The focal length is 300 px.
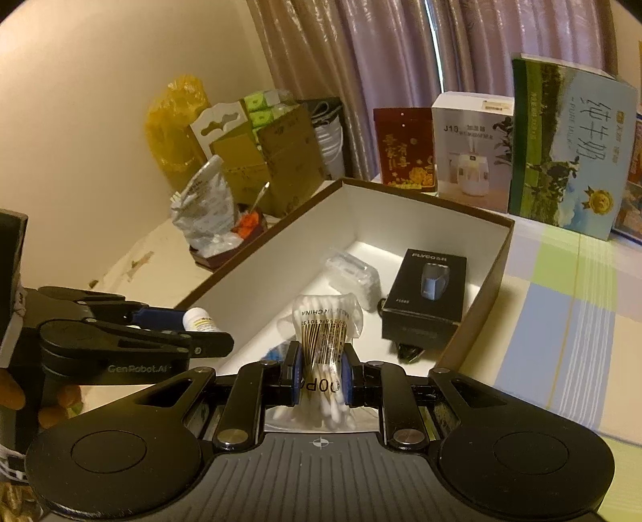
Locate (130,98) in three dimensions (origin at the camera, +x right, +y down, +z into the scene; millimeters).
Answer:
(-921, -870, 1057)

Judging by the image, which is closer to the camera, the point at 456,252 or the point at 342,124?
the point at 456,252

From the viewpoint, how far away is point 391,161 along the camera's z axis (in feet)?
1.666

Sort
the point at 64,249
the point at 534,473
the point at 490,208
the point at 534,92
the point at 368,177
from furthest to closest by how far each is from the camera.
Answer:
the point at 368,177, the point at 64,249, the point at 490,208, the point at 534,92, the point at 534,473

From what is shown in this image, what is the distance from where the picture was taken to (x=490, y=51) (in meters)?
0.804

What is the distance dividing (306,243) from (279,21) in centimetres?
162.9

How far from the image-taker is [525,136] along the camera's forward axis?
327 mm

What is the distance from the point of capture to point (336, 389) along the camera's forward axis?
11.9cm

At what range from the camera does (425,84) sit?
1114mm

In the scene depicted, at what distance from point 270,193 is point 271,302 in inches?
31.59

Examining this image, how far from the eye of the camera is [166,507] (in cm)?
3.5

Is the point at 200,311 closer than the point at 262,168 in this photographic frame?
Yes

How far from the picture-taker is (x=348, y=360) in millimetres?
112

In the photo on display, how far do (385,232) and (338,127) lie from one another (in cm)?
114.6

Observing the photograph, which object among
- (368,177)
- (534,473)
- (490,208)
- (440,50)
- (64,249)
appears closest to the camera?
(534,473)

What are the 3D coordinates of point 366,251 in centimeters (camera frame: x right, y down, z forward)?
(7.1, -3.9, 45.7)

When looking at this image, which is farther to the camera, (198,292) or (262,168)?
(262,168)

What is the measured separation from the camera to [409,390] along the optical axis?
0.077m

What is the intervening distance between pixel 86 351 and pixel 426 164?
1.775 feet

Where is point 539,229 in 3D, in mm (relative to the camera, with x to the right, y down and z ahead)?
(359, -78, 391)

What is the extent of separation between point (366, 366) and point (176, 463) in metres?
0.071

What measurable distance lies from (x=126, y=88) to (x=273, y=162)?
905mm

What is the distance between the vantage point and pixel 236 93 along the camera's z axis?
4.898 ft
